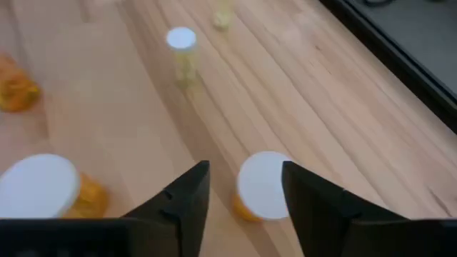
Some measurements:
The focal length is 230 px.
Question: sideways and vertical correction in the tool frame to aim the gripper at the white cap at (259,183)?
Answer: 1.0cm right / 3.1cm down

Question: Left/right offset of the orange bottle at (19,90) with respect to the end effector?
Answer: 21.1cm left

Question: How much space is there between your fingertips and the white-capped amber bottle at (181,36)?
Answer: 15.5cm

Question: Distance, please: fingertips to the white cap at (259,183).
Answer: 4.8cm

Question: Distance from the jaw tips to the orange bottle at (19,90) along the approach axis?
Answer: 12.4cm

